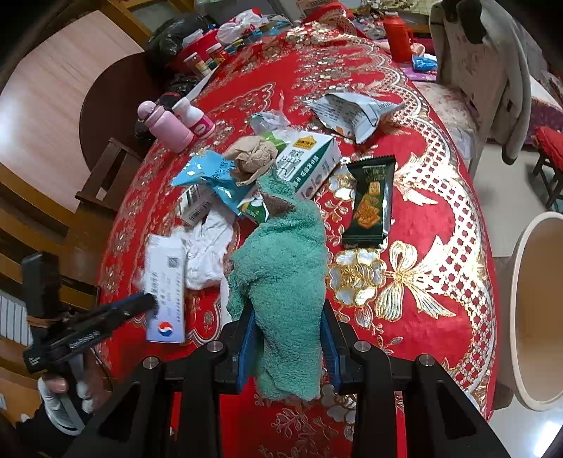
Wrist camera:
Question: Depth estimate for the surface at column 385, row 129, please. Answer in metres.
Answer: 0.221 m

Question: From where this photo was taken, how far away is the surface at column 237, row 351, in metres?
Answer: 0.076 m

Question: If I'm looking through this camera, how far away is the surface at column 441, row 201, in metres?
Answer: 0.163 m

